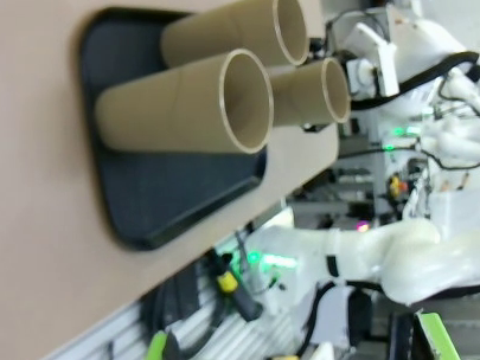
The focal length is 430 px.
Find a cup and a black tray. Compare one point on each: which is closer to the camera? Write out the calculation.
Cup: at (205, 105), depth ≈ 32.3 cm
Black tray: at (158, 192), depth ≈ 48.5 cm
Depths: 32.3 < 48.5
Closer: cup
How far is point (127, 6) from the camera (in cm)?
42.5
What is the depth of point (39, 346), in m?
0.331
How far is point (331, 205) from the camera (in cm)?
266.2
